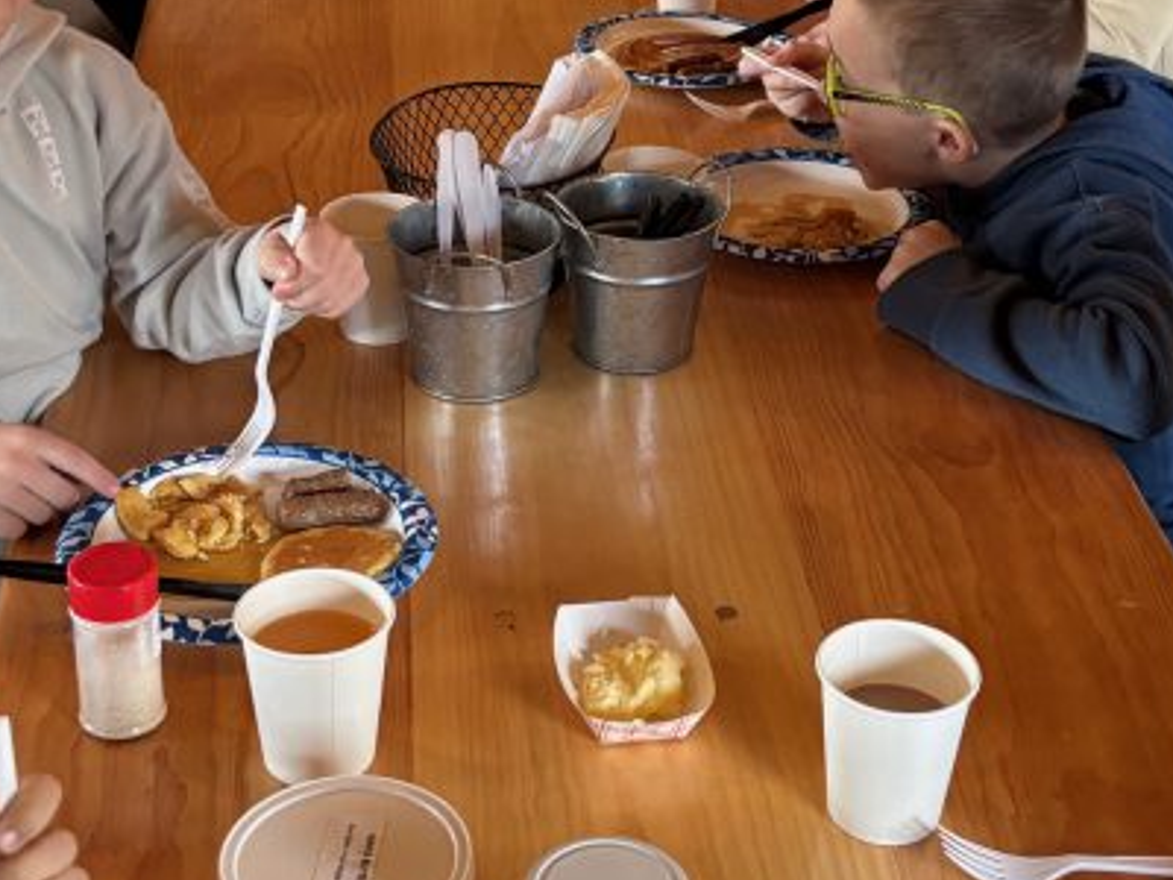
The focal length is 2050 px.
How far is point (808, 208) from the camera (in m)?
1.945
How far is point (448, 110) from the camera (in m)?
2.074
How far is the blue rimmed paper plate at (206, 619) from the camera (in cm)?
143.3
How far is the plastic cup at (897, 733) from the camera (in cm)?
116.8
